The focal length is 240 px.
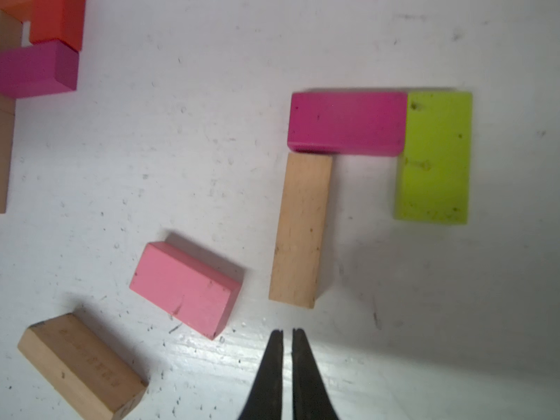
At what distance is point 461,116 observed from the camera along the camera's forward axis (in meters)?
0.111

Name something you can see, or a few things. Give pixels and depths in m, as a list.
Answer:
- pitted lime brick (433, 156): 0.113 m

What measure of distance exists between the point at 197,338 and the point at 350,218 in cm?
11.6

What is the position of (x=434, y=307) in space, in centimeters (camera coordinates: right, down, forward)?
(8.1, 4.7, 12.1)

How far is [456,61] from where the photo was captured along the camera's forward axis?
0.127 meters

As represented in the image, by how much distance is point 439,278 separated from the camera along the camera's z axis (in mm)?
122

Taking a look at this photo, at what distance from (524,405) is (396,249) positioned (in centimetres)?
8.8

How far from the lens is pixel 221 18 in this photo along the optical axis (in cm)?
16.1

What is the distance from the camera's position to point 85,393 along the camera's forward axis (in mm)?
134

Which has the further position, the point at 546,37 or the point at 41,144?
the point at 41,144

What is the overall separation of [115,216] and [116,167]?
33 mm

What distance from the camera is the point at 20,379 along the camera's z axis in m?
0.175

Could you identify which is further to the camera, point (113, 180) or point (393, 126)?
point (113, 180)

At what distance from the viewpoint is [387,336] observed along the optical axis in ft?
0.411

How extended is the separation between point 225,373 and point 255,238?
77 mm

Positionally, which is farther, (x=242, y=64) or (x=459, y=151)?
(x=242, y=64)

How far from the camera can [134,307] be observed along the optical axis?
159mm

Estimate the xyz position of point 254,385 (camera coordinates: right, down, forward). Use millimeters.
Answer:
(-7, 46, 68)
